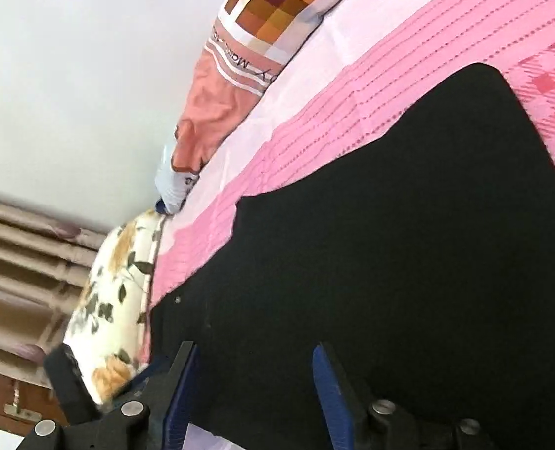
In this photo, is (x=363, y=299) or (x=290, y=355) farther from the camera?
(x=290, y=355)

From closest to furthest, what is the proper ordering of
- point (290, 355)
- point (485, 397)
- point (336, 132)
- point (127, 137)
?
1. point (485, 397)
2. point (290, 355)
3. point (336, 132)
4. point (127, 137)

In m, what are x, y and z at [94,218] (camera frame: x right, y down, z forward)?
(-0.734, -0.051, 1.079)

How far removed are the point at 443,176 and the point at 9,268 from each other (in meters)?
1.33

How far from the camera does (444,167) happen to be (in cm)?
13.4

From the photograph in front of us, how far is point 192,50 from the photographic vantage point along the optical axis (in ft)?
1.82

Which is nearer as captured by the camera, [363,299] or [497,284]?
[497,284]

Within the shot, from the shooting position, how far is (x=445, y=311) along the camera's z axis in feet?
0.37

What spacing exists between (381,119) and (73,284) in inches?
46.91

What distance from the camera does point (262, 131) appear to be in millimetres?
414

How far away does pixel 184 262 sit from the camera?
0.53 meters

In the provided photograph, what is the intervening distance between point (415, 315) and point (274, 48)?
0.42 meters

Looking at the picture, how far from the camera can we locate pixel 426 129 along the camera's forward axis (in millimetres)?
151

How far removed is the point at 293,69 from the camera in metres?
0.40

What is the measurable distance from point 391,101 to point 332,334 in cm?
17.0

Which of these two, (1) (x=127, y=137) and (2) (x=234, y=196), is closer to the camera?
(2) (x=234, y=196)

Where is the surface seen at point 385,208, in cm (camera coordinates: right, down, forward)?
(5.9, -1.0, 16.0)

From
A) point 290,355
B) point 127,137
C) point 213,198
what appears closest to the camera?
point 290,355

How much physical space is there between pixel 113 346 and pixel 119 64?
2.293 ft

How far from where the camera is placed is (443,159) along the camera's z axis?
0.445 feet

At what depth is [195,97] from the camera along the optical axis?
543 millimetres

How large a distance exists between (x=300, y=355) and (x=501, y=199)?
0.470ft

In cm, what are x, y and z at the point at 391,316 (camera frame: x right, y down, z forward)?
(5.5, 4.3, 13.6)
